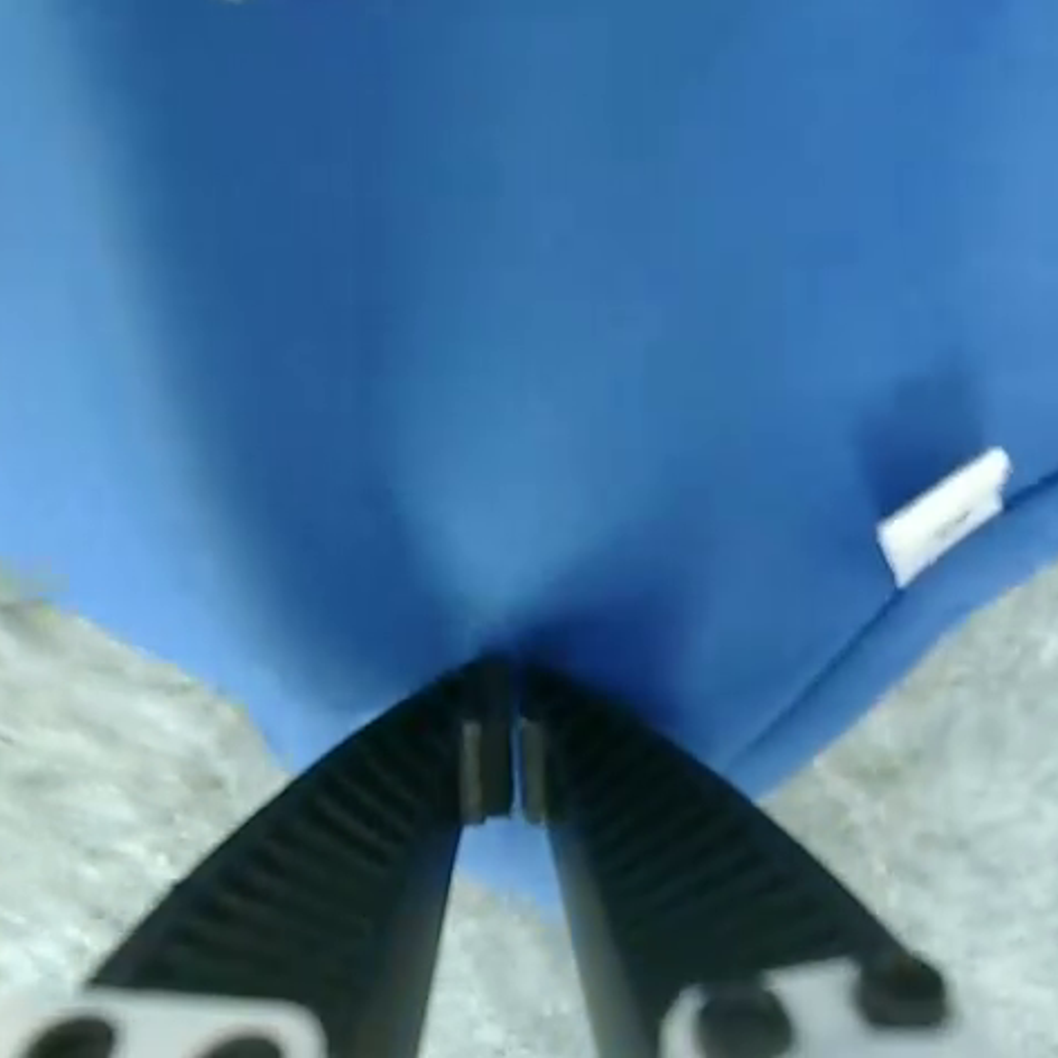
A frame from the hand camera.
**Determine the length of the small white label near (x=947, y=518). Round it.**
2 centimeters

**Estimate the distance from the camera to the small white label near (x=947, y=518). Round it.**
12 centimeters

